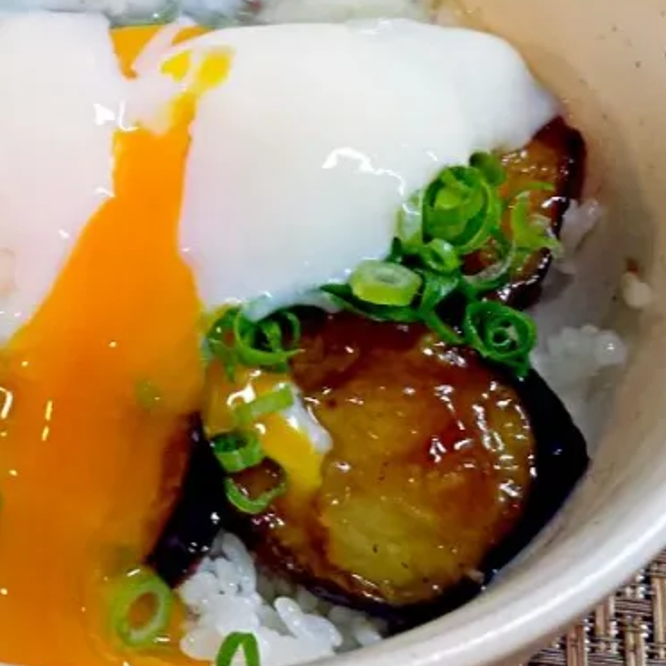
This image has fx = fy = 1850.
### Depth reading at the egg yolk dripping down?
I'd say 200mm.

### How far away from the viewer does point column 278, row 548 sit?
That's 200mm.

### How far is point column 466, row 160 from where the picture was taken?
The camera is 215mm from point column 466, row 160.

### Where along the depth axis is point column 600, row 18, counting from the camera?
Depth: 227mm.

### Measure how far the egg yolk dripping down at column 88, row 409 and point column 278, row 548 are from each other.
They're about 25mm apart.

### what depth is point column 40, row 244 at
About 204mm from the camera.

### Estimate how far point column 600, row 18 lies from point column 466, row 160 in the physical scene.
Approximately 29mm.

